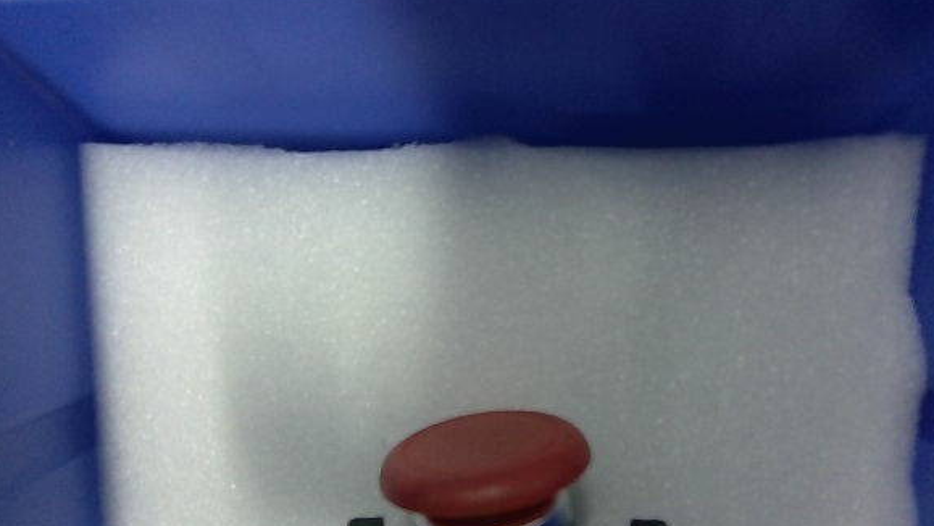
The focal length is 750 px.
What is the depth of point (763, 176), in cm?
15.0
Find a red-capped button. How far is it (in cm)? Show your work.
Location: (489, 471)
Endpoints: (380, 477), (587, 465)
Span in the image = sqrt((587 - 380)^2 + (477 - 465)^2) = 207 px
Real span: about 3.7 cm
Depth = focal length * real span / span in the image = 750 * 3.7 / 207 = 13.4 cm
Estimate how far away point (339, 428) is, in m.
0.158
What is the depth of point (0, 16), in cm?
11.9
